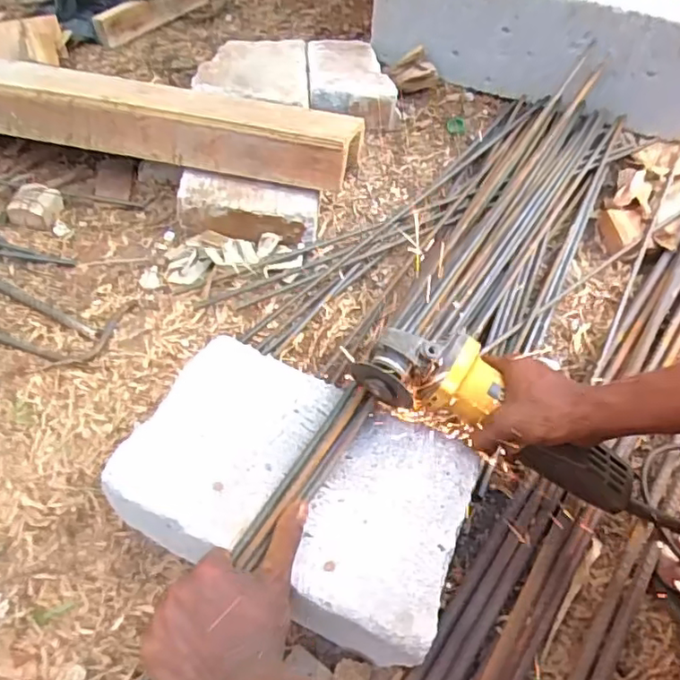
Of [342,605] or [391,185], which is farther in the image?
[391,185]

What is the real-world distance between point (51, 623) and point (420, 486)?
363 millimetres

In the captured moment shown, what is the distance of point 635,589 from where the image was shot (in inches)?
23.16

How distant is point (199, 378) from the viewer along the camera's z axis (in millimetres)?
624

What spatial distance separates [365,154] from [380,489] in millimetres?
690

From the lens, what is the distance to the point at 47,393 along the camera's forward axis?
727 mm

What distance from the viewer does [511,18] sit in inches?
41.44

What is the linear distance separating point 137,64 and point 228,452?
1.047 meters

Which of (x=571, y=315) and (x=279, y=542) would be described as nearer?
(x=279, y=542)

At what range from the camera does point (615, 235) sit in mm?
955

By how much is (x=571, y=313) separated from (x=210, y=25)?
1.093 meters

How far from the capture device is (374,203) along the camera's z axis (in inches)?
38.79

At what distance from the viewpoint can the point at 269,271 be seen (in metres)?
0.849

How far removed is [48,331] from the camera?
0.779 meters

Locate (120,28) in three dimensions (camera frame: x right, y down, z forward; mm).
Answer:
(-485, -688, 1327)

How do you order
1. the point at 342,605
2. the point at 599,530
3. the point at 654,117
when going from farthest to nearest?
the point at 654,117
the point at 599,530
the point at 342,605

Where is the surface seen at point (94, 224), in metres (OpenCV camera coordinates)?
(-0.381, -0.179, 0.934)

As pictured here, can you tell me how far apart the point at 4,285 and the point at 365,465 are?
58.8 centimetres

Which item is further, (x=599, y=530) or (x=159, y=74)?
(x=159, y=74)

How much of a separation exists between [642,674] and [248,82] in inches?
40.28

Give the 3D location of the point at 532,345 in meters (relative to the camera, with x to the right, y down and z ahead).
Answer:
(0.251, 0.007, 0.783)

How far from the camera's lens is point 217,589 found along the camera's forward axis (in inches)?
17.66

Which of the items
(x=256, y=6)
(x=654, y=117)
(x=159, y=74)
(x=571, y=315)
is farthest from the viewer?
(x=256, y=6)
